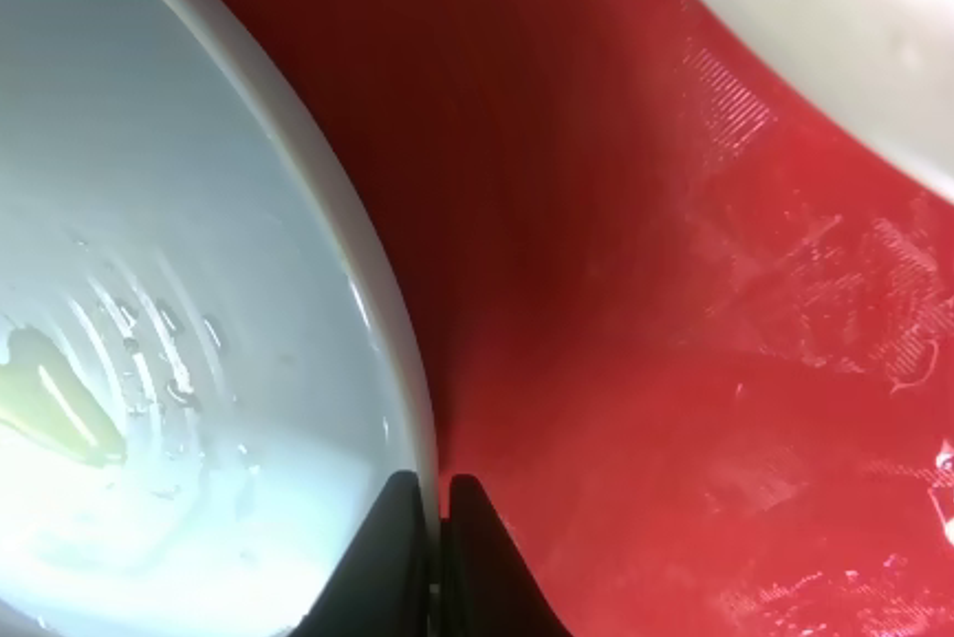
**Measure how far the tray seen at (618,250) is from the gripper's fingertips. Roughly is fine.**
Approximately 0.04 metres

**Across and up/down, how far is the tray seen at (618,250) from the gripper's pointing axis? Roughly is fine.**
0.02 metres to the right, then 0.04 metres up

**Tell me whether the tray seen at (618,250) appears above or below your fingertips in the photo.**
Above

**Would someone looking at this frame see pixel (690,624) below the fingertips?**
Yes

